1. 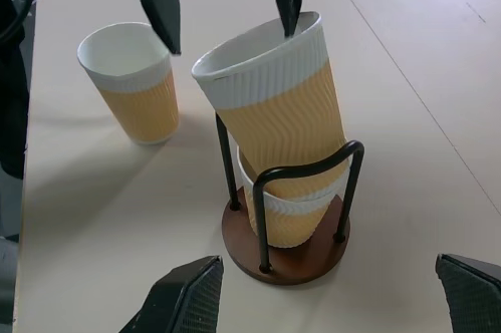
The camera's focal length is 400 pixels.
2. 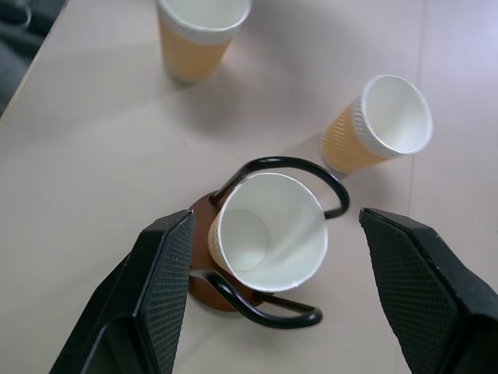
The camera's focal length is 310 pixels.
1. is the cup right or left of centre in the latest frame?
right
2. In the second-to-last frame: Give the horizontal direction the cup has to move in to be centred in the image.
right
